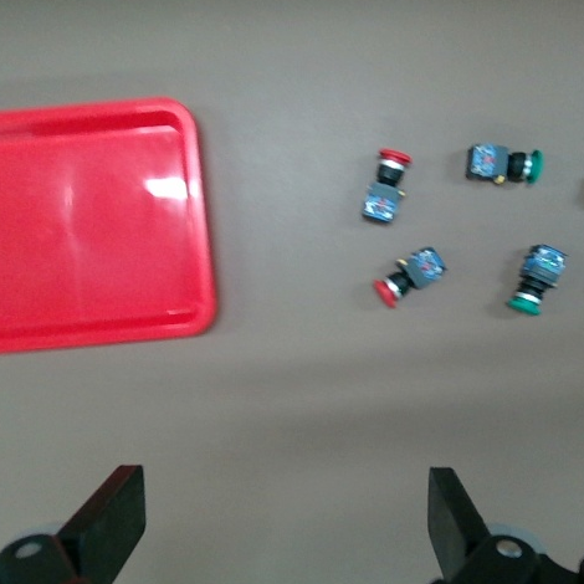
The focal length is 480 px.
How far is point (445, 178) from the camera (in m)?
0.563
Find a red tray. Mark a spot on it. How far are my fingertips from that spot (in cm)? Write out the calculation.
Where the fingertips would meet: pixel (288, 477), depth ≈ 16.4 cm
Red tray: pixel (61, 215), depth ≈ 55.7 cm
Forward = object depth - fingertip depth = 55.7 - 16.4 = 39.3 cm
Right of the fingertips ≈ -28.8 cm
Down from the fingertips ≈ -15.5 cm
Total distance = √(forward² + right² + down²) = √(39.3² + (-28.8)² + (-15.5)²) = 51.1 cm
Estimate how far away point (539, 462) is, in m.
0.598
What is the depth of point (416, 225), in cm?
56.8
